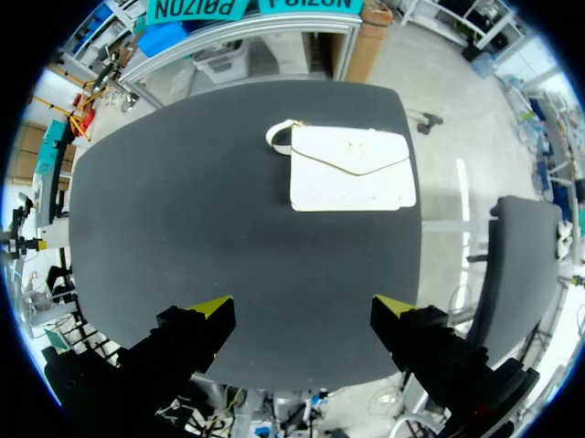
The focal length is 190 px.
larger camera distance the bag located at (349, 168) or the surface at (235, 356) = The surface at (235, 356)
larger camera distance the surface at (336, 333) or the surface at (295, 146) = The surface at (336, 333)
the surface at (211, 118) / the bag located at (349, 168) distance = 30.4 centimeters
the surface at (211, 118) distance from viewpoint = 32.9 centimeters
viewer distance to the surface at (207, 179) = 32.8 centimeters
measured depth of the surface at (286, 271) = 32.7 centimeters
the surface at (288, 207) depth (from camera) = 32.8 centimeters
